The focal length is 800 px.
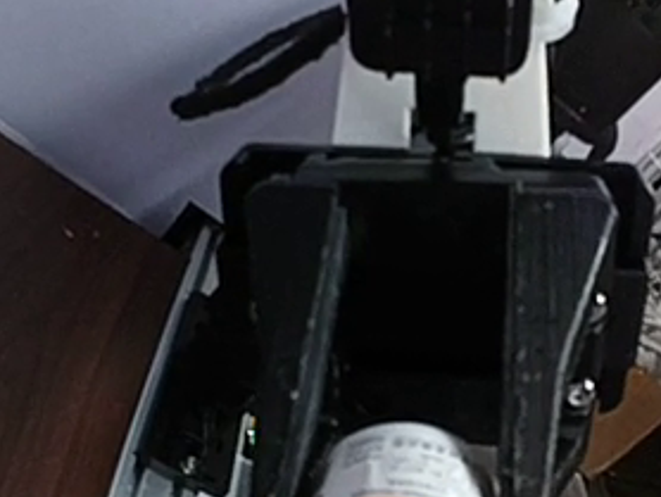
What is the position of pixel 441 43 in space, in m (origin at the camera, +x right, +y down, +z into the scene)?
(0.021, -0.039, 0.148)

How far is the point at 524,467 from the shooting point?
0.116 meters

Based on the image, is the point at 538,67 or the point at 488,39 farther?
the point at 538,67

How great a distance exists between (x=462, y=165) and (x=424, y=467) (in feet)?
0.264

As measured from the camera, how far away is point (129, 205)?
0.774 meters

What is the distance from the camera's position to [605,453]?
0.886 metres

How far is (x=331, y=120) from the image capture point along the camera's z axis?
2.355 feet

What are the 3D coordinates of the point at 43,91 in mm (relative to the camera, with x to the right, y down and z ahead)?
(-272, -149, 720)

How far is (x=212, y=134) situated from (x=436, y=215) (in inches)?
23.21

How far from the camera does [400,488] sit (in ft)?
0.357

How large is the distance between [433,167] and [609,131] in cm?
9.2

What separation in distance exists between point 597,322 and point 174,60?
60.4cm

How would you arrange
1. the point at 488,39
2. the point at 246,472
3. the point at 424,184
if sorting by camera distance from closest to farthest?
the point at 488,39, the point at 424,184, the point at 246,472

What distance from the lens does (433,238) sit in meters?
0.170

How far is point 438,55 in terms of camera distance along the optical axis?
0.149 m

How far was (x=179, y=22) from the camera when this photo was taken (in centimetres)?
68.2

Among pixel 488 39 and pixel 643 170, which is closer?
pixel 488 39

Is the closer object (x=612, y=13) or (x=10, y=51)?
(x=612, y=13)

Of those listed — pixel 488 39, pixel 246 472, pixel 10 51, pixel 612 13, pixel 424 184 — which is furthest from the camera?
pixel 10 51

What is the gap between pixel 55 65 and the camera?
2.315 ft

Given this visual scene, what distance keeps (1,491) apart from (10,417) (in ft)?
0.185

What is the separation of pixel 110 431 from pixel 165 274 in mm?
193

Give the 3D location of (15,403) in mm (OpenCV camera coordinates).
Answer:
(-205, 98, 486)
